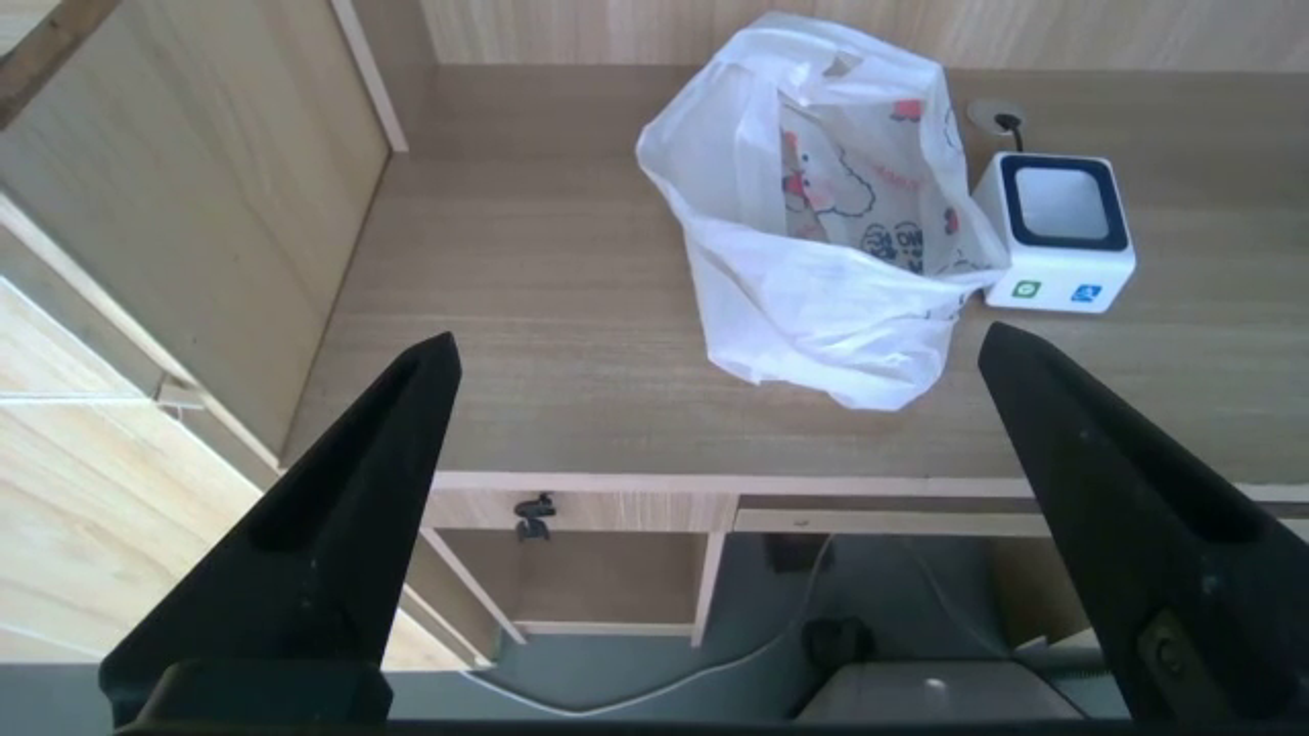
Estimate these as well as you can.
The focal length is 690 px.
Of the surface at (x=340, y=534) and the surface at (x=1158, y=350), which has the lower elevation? surface at (x=1158, y=350)
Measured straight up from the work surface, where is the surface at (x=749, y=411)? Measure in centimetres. 0.0
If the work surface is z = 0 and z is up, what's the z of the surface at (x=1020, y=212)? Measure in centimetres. 5.8
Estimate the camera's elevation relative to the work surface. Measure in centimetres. 40.1
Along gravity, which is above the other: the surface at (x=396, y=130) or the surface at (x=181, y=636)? surface at (x=181, y=636)
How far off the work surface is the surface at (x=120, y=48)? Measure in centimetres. 22.3
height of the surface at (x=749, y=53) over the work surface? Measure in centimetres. 10.3
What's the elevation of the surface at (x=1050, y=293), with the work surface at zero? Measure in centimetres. 1.9
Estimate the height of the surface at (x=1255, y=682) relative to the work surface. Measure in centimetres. 32.5
